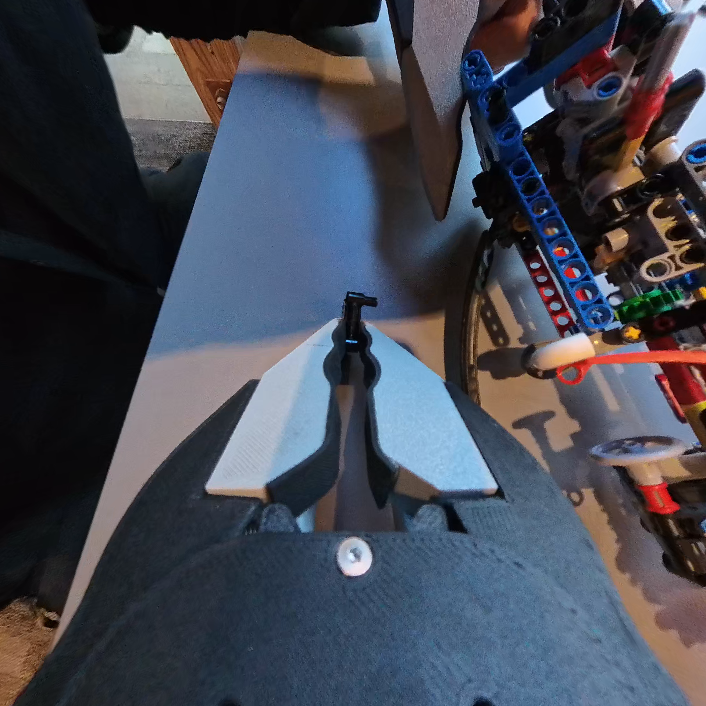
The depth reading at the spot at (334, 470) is 0.082 m.
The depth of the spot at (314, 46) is 0.226 m.
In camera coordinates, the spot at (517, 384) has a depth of 0.160 m.
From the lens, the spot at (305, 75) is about 0.219 m away.
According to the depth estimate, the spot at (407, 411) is 0.084 m from the camera.
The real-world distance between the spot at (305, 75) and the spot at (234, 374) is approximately 0.225 m.
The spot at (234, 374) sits 0.170 m from the camera.
